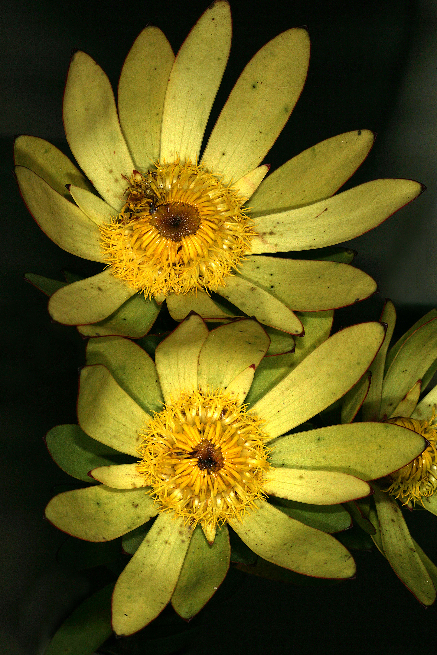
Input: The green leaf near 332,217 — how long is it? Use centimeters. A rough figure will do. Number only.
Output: 4
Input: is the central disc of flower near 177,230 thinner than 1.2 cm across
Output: Nope
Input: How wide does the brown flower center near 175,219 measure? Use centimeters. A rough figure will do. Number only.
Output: 1
